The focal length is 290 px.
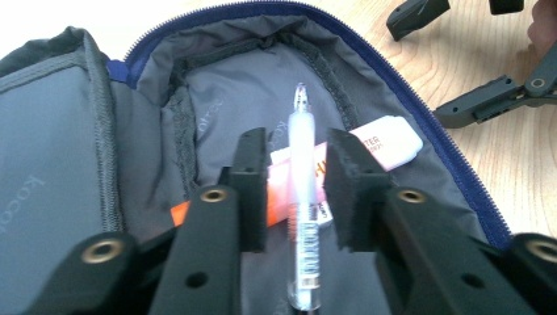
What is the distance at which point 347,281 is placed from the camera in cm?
12.8

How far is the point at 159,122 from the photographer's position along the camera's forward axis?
154 mm

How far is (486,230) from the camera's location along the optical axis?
0.122 m

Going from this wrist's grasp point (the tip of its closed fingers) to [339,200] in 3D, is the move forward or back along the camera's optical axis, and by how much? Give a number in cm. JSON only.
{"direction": "back", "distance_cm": 2.5}

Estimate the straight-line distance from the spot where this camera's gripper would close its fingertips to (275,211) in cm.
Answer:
1.8

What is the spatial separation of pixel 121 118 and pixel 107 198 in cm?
4.1

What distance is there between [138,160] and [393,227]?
11.1 centimetres

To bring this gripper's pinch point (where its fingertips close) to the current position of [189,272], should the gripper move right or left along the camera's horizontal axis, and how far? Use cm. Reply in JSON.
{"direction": "left", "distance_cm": 2.6}

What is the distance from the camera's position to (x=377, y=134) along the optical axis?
0.136 meters

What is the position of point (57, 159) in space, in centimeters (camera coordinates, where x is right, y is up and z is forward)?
(-9.1, -0.1, 11.6)

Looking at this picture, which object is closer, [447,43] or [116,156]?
[116,156]

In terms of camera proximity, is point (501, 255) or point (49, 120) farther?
point (49, 120)

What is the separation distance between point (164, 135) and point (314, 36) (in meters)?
0.103

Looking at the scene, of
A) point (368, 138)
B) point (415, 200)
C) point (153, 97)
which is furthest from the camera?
point (153, 97)

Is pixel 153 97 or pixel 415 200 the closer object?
pixel 415 200

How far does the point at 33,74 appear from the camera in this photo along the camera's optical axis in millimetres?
136

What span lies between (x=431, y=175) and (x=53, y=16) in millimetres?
276

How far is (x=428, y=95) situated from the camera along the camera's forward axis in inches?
7.70

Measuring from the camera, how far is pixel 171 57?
0.164 m

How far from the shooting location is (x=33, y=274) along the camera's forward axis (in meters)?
0.100

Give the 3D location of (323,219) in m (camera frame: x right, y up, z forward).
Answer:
(0.021, -0.029, 0.134)

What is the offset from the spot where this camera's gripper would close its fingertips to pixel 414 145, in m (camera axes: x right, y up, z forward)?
(0.056, 0.014, 0.023)

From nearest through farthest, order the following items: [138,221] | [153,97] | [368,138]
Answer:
[138,221]
[368,138]
[153,97]

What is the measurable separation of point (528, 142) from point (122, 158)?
234 millimetres

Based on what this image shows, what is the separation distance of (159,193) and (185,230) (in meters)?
0.080

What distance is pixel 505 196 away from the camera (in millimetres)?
163

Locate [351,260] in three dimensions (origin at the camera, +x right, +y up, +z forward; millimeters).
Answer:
(34, -48, 133)
